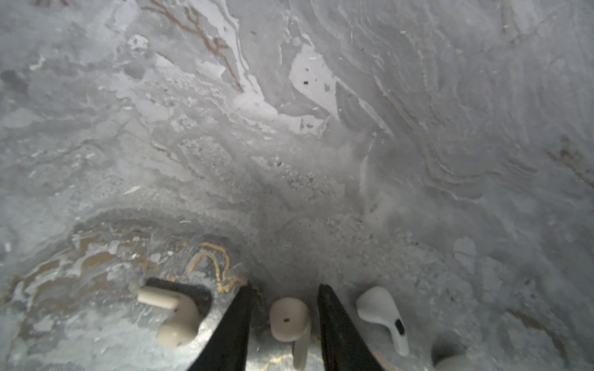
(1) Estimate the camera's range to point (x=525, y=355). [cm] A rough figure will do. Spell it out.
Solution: Ten centimetres.
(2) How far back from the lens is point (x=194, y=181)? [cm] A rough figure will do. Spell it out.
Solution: Ten centimetres.
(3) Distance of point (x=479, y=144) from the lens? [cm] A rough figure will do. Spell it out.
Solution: Eleven centimetres.
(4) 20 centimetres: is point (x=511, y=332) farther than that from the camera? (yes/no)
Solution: No.
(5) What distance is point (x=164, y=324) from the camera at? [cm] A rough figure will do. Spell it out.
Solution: Nine centimetres.
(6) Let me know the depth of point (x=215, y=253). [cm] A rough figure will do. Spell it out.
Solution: Ten centimetres.
